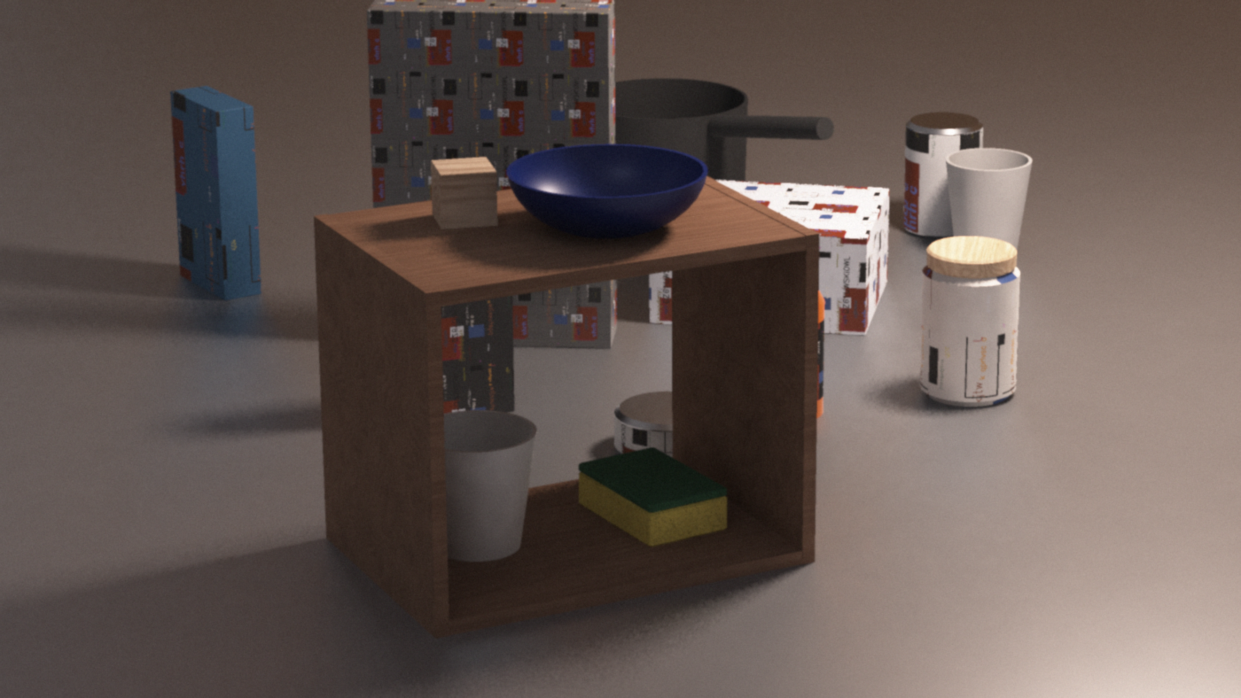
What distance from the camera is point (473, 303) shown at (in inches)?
100.34

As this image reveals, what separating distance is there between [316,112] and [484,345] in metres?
1.027

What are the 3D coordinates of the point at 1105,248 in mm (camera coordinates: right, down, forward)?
(463, -96, 3014)

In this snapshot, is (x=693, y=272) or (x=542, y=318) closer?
(x=693, y=272)

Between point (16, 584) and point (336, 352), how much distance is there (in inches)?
11.08

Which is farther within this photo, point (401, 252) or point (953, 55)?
point (953, 55)

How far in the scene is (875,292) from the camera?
111.32 inches

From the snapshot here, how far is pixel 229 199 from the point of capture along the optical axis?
2.850 m

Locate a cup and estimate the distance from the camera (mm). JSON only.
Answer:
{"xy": [987, 192], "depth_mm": 2935}

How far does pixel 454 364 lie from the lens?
2.559m

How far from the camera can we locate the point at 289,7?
4.038 metres

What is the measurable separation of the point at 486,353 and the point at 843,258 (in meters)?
0.364

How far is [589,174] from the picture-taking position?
2272mm

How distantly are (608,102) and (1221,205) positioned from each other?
78.0cm

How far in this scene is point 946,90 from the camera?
11.820 ft

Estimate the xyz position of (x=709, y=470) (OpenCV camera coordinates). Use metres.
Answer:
(0.067, 0.092, 2.392)

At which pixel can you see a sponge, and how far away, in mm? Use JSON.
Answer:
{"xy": [652, 496], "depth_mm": 2288}

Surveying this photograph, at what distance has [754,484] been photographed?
2.327 meters

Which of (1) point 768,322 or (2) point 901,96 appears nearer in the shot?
(1) point 768,322
